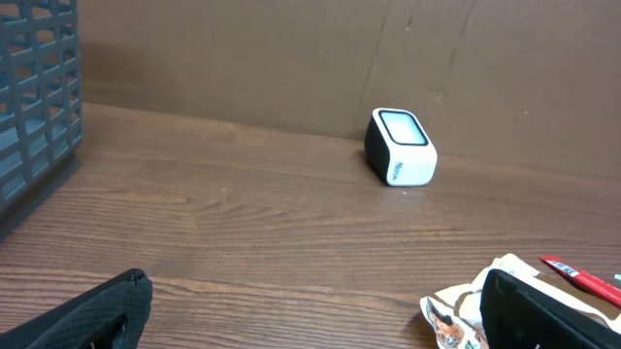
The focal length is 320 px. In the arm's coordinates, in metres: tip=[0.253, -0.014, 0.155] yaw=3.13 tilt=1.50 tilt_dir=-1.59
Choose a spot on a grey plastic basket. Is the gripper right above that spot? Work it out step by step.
Grey plastic basket: pixel (34, 88)
Where the gripper would land: below the picture
Error right in the picture ≈ -0.245 m
Error up in the picture ≈ 0.214 m
Picture right, in the arm's axes = (cos(yaw), sin(yaw)) = (cos(3.13), sin(3.13)) = (-1.000, 0.012)
Picture up, in the arm's axes = (-sin(yaw), cos(yaw)) = (-0.012, -1.000)
Move = error right × picture right + error up × picture up = -0.245 × (-1.000, 0.012) + 0.214 × (-0.012, -1.000) = (0.242, -0.217) m
New position = tip + move = (0.253, -0.014) + (0.242, -0.217) = (0.495, -0.231) m
Length of the move = √(0.242² + (-0.217)²) = 0.325 m
Lined up (within 0.02 m)? 0.325 ≥ 0.02, so no
